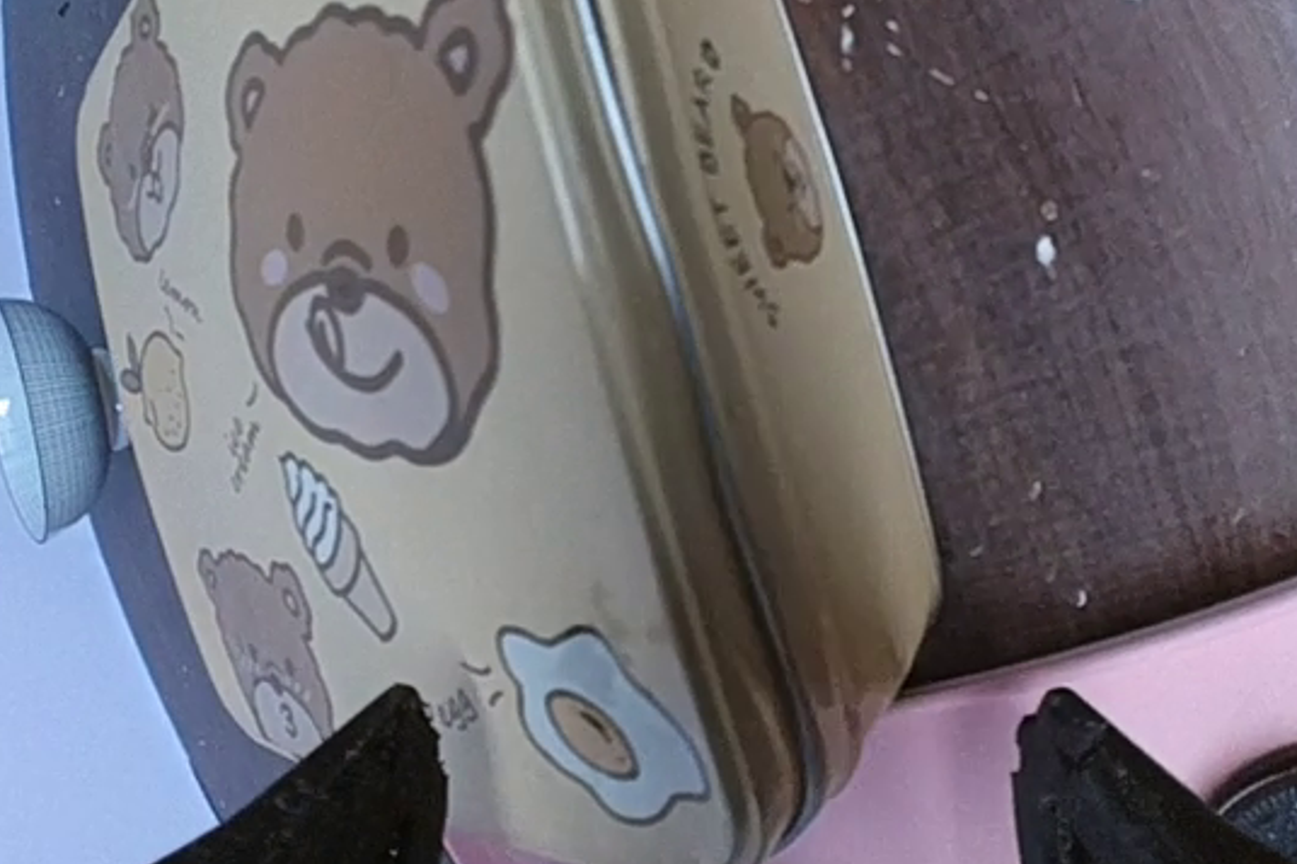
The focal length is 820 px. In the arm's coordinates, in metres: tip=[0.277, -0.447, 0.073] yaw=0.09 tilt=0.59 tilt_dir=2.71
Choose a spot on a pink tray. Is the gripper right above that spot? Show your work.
Pink tray: at (1240, 681)
Going straight down, the gripper lands at: (729, 742)
Gap right in the image ~ 0.067 m
Gap up in the image ~ -0.012 m, ignoring height (the point only appears above the landing spot because of the viewpoint)
Image right, in the arm's axes = (cos(yaw), sin(yaw)) = (cos(0.09), sin(0.09)) = (0.996, 0.090)
Image up, in the arm's axes = (-sin(yaw), cos(yaw)) = (-0.090, 0.996)
Move = gap right * image right + gap up * image up = 0.067 * (0.996, 0.090) + (-0.012) * (-0.090, 0.996) = (0.068, -0.006) m
New position = tip + move = (0.277, -0.447) + (0.068, -0.006) = (0.345, -0.453) m
Distance to move = sqrt(0.068**2 + (-0.006)**2) = 0.068 m
Lined up (within 0.02 m)? 0.068 >= 0.02, so no
